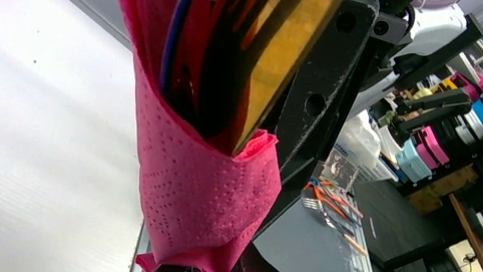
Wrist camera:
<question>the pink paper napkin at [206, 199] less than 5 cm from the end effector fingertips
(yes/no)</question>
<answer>no</answer>
